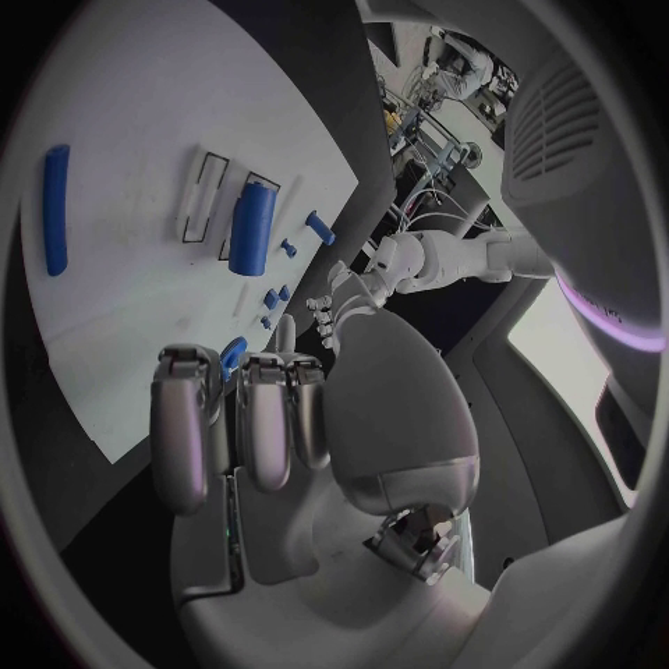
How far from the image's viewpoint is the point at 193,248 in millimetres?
127

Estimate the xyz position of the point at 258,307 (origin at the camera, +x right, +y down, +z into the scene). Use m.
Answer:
(-0.119, -0.035, 0.295)

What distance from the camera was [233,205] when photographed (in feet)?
0.389

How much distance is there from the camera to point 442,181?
3.773ft

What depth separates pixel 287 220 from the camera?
0.208 meters

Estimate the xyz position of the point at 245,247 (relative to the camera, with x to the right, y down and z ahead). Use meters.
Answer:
(-0.066, -0.055, 0.132)

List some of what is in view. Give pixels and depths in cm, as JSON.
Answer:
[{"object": "cylinder", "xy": [252, 227], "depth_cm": 12.9}]

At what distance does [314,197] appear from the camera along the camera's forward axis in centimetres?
22.3

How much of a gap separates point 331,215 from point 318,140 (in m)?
0.141

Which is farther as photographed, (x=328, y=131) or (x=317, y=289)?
(x=317, y=289)

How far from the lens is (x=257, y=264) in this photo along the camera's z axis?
0.468ft

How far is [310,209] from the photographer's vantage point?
0.234 metres

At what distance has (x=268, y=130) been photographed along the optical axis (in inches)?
4.33

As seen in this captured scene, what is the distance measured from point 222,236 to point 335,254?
0.370 metres

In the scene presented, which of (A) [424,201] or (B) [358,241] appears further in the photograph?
(A) [424,201]

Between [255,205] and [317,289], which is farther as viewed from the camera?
[317,289]

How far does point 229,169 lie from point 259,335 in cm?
31.1

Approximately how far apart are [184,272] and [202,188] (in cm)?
6.8
